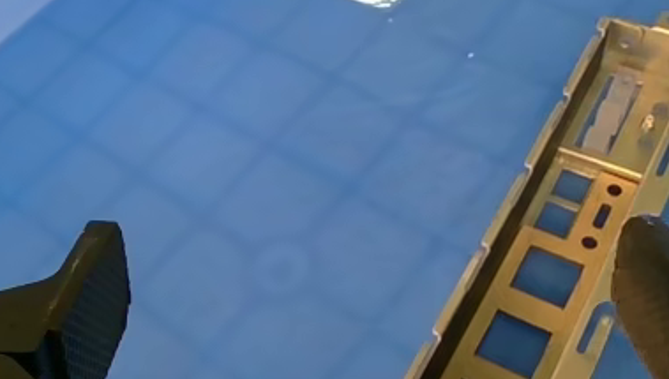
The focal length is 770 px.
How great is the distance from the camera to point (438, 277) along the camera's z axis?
0.664 feet

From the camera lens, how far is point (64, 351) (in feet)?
0.393

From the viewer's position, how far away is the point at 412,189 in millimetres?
220

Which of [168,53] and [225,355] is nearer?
[225,355]

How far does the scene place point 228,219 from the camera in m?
0.226

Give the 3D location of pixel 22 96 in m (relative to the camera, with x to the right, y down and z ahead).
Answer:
(-0.111, -0.033, 0.273)

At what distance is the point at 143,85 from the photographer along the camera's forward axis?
26.4 cm

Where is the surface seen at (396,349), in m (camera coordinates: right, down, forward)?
(0.016, 0.041, 0.194)

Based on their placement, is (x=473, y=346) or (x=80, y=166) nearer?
(x=473, y=346)

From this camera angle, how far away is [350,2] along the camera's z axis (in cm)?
26.7

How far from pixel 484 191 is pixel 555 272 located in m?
0.033

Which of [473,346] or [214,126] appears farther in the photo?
[214,126]

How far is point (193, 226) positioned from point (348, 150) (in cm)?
5.1

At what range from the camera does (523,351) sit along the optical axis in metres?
0.182

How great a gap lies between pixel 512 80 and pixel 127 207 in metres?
0.124

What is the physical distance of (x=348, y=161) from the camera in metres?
0.229

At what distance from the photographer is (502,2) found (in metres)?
0.253

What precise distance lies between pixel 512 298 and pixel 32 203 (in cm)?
15.2

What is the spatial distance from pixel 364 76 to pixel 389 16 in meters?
0.027

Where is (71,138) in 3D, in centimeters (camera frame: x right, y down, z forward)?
(-8.8, -1.7, 25.6)

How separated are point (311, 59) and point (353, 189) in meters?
0.055
